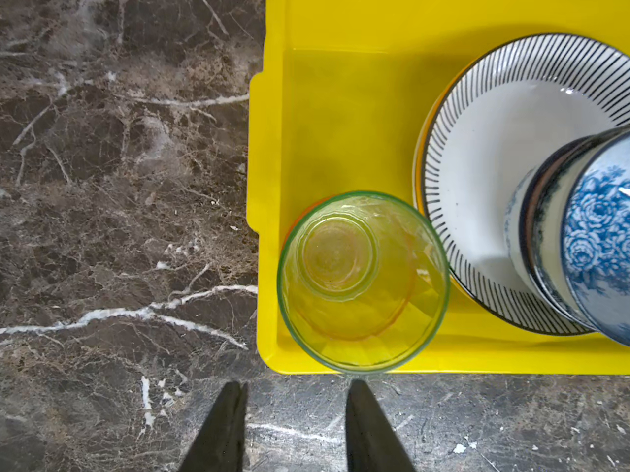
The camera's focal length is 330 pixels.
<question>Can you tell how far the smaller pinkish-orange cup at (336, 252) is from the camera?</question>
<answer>Roughly 255 mm from the viewpoint.</answer>
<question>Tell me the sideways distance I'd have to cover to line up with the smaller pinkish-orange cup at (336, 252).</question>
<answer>About 35 mm to the right, I think.</answer>
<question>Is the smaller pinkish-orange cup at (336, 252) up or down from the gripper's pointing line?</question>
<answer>The gripper should go down.</answer>
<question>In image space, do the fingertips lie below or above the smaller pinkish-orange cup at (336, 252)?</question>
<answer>In the image, the fingertips are below the smaller pinkish-orange cup at (336, 252).</answer>
